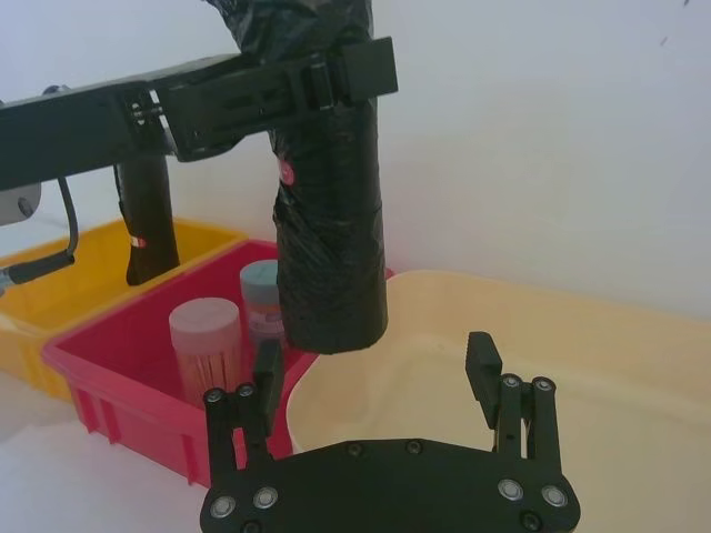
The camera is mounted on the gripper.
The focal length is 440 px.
How far away from the viewer does the point at (403, 298) sit? Use inches. Leave out the unit. Answer: 16.2
How far away from the viewer does the point at (390, 483) sit? Use inches. Leave out the unit. Answer: 4.2
How far away from the viewer does the point at (310, 189) sit? Use inches. Leave out the unit. Answer: 6.1
How far away from the viewer does the point at (387, 359) sit? Use inches. Leave out the unit. Answer: 15.8
